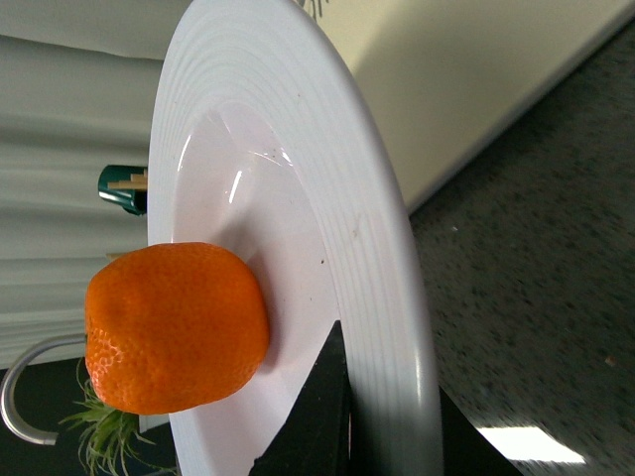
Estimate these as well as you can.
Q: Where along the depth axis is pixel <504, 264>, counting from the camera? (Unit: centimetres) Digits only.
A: 15.4
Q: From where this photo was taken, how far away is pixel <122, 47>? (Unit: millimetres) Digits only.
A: 391
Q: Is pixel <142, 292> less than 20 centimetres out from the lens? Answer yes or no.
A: Yes
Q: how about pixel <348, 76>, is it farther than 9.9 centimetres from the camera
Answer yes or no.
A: No
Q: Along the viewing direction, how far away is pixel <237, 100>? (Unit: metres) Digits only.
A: 0.126
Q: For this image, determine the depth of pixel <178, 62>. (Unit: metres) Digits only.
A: 0.152
